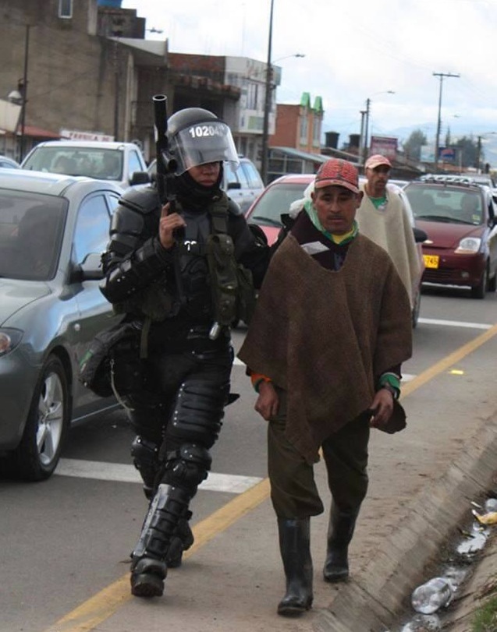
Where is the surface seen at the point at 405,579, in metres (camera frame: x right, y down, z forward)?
(0.72, 1.21, 6.87)

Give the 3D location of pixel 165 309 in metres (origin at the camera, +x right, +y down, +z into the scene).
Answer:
(-0.33, -0.02, 5.92)

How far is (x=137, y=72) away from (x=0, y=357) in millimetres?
69948

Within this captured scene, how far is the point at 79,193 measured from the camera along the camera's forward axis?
934 centimetres

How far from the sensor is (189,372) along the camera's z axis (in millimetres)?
5992

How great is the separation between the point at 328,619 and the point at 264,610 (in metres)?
0.27

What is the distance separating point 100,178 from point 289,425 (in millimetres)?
17307

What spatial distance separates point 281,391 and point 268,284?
0.42m

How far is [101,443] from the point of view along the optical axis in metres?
9.57

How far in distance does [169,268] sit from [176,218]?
25cm

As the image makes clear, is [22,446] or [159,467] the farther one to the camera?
[22,446]

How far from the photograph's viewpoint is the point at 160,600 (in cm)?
583

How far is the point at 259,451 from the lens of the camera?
959 centimetres

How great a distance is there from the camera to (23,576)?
20.5ft

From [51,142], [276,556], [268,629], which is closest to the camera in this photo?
[268,629]

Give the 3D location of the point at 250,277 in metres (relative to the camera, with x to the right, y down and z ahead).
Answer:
(0.01, -0.15, 6.00)

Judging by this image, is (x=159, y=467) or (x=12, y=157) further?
(x=12, y=157)

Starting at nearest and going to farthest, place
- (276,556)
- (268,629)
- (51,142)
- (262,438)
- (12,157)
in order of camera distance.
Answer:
(268,629) < (276,556) < (262,438) < (51,142) < (12,157)

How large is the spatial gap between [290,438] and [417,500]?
2564mm

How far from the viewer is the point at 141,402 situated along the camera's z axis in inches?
241

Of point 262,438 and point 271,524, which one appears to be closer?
point 271,524

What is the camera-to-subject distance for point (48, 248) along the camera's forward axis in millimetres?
8898

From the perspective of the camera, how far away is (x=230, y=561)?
21.6 feet
